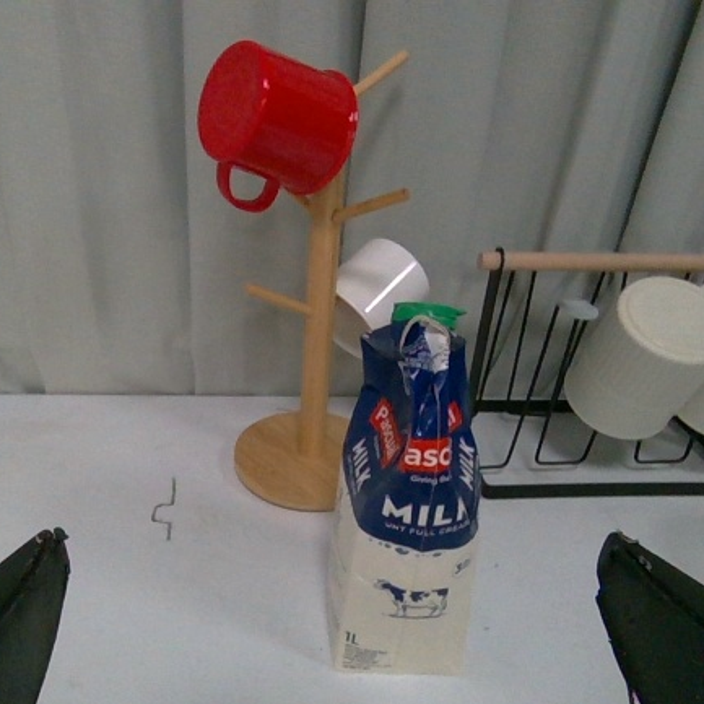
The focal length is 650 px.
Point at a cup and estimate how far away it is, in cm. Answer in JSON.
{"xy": [278, 117], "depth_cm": 34.6}
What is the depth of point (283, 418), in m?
0.573
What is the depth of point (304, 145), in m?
0.363
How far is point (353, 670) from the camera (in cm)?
37.3
